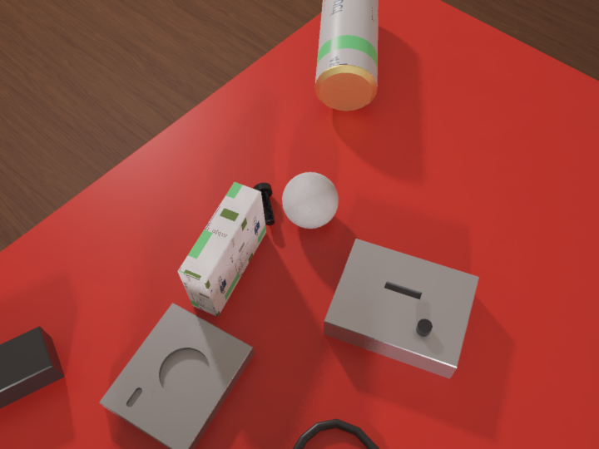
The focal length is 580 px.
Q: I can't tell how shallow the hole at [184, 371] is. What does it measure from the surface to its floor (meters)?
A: 0.004
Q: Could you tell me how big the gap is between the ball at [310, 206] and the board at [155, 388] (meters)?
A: 0.096
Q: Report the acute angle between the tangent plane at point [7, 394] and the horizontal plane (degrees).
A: 90
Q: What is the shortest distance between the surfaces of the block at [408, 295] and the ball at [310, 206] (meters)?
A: 0.027
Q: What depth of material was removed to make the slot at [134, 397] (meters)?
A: 0.003
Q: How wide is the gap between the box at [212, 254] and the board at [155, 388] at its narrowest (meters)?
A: 0.008
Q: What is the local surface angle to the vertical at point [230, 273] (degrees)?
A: 0
